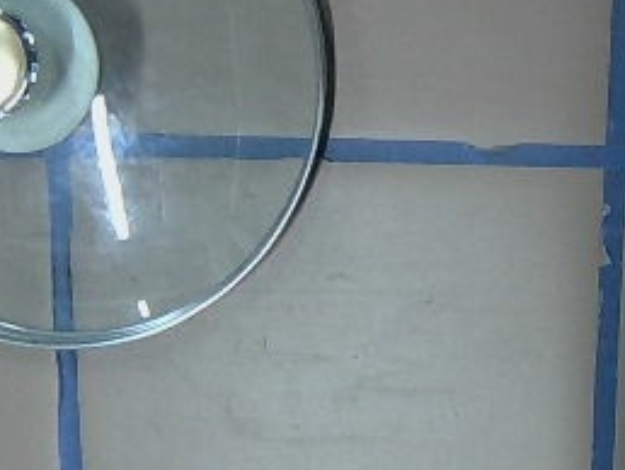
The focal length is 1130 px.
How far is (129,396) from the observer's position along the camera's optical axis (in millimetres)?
523

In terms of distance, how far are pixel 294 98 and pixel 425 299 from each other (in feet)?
0.33

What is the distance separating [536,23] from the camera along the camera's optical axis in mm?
465

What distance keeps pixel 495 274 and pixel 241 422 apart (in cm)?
13.2

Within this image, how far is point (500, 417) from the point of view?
490 mm

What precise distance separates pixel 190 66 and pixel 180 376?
0.14 m

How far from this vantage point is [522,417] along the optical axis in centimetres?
48.8

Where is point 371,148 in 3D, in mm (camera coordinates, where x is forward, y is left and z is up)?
(486, -25, 36)

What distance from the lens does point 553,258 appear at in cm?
47.6

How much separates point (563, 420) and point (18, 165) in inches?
10.23

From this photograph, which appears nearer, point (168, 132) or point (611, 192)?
point (611, 192)

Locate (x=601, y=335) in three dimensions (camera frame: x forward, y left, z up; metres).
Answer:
(0.476, -0.124, -0.043)

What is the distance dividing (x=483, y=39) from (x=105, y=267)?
0.19 meters

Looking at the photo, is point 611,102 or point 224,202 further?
point 224,202

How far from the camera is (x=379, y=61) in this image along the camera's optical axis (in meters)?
0.48

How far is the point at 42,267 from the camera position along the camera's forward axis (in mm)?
523

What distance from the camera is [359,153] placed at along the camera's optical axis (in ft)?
1.60

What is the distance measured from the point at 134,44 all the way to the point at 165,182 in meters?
0.06

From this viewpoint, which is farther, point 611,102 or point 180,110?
point 180,110

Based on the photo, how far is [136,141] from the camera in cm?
50.7

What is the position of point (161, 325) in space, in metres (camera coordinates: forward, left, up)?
(0.511, 0.065, -0.040)
